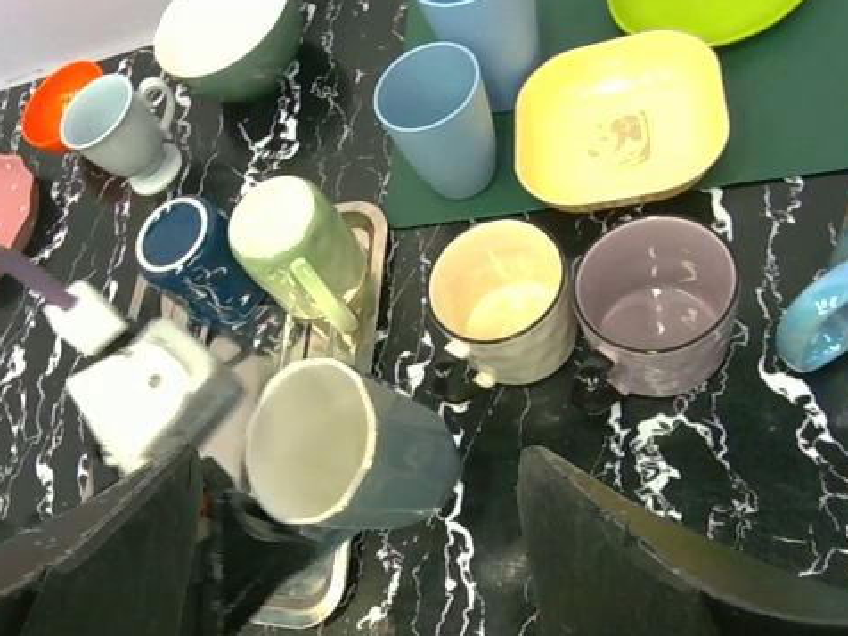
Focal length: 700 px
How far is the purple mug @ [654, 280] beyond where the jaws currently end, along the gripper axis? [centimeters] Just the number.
25.5
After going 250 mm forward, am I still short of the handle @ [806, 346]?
no
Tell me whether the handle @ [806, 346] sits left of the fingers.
no
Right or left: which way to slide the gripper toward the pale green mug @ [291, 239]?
left
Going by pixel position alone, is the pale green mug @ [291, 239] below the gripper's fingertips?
no
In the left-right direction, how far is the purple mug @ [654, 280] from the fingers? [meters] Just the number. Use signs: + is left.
-0.189
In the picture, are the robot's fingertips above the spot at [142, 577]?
yes
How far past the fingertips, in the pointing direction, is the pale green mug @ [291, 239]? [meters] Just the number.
0.320
